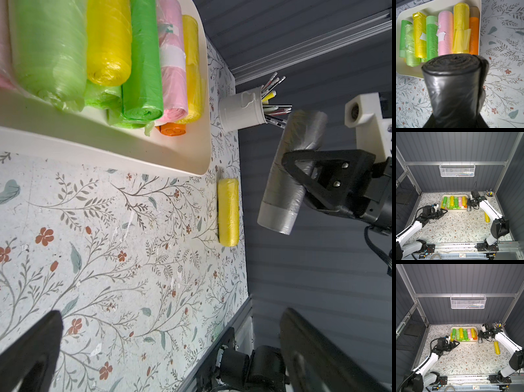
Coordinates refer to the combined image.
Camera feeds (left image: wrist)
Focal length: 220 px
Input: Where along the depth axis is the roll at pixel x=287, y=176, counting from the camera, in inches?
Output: ~11 inches
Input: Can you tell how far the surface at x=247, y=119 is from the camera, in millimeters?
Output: ~605 millimeters
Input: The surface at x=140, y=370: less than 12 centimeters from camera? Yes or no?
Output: no
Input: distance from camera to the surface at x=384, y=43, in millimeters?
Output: ~646 millimeters
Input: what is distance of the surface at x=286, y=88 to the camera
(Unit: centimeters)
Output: ~75 centimeters
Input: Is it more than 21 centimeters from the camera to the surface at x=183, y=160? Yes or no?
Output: yes
